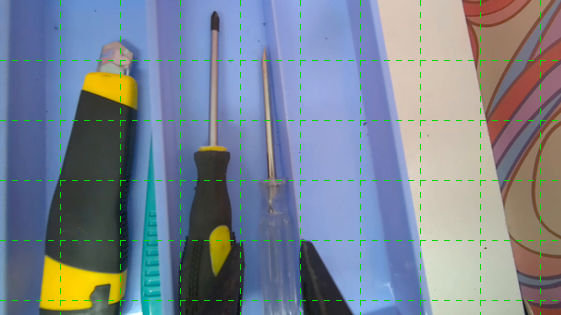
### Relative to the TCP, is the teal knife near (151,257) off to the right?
no

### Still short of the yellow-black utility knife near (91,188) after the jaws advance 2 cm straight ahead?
yes

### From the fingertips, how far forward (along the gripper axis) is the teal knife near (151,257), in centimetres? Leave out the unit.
2.0

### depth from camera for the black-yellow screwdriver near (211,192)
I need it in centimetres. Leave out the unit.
10.1

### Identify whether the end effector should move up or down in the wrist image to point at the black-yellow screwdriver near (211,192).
up

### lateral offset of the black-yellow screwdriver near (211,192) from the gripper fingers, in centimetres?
left: 2.5

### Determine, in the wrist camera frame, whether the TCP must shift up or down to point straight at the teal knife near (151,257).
down

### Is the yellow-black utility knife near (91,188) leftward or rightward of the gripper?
left

